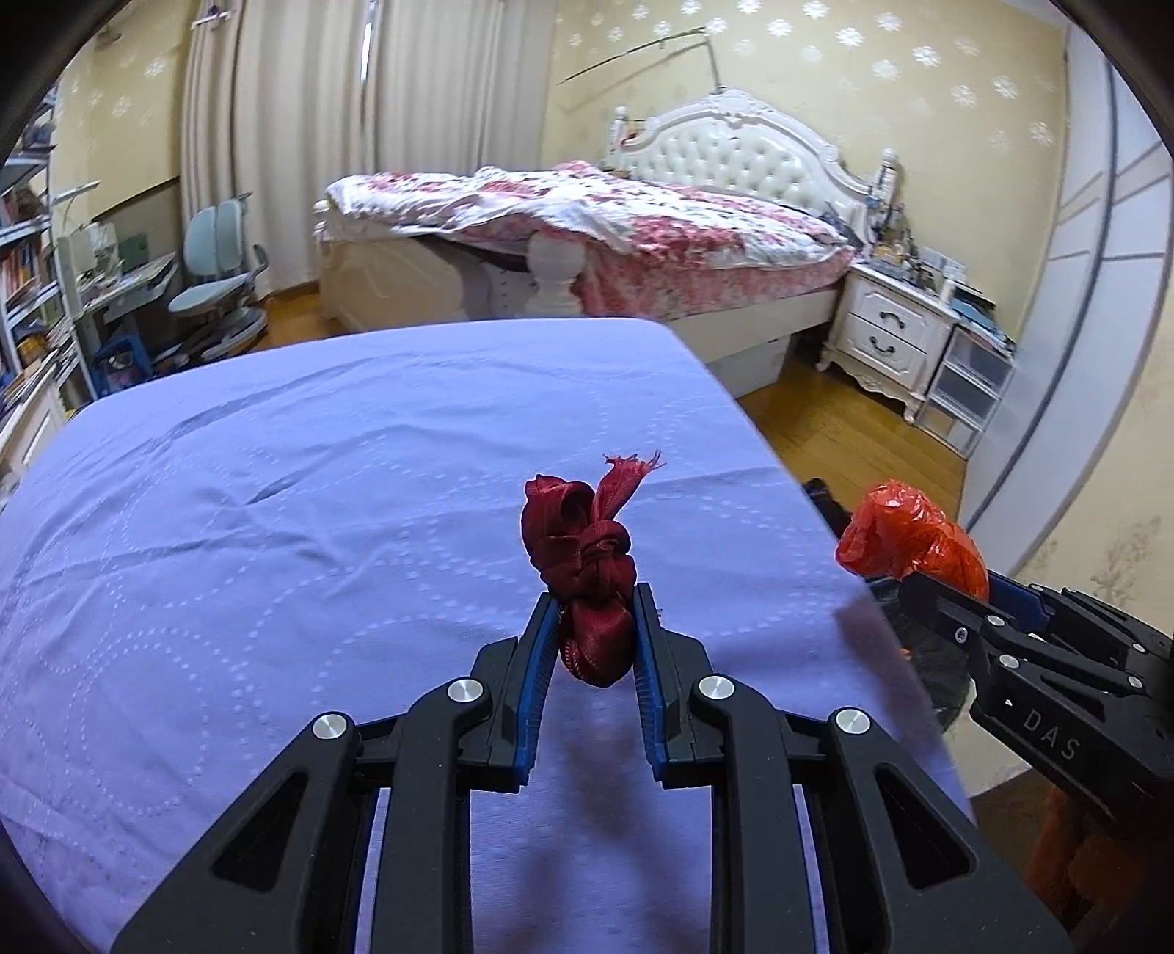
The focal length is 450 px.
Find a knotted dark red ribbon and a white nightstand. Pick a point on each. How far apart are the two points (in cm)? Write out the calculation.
Knotted dark red ribbon: pixel (577, 544), depth ~ 11.1 cm
White nightstand: pixel (890, 332), depth ~ 151.5 cm
Difference across the image ~ 145.6 cm
Depth difference = 151.5 - 11.1 = 140.4 cm
Total distance = sqrt(difference across the image**2 + depth difference**2) = sqrt(145.6**2 + 140.4**2) = 202.3 cm
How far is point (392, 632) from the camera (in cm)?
16.8
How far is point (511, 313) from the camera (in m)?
0.849
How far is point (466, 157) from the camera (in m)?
2.312
